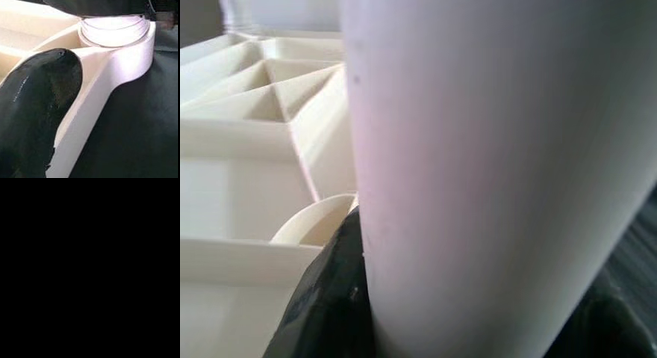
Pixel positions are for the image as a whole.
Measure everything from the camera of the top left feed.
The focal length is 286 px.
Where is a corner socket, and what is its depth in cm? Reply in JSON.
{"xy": [114, 44], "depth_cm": 20.5}
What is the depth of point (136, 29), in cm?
20.2
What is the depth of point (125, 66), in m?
0.22
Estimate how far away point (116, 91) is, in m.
0.23
